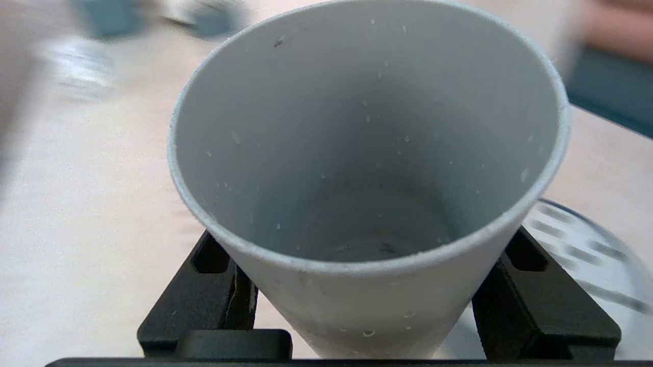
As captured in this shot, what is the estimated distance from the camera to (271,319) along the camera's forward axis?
23.0 cm

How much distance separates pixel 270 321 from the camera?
229 mm
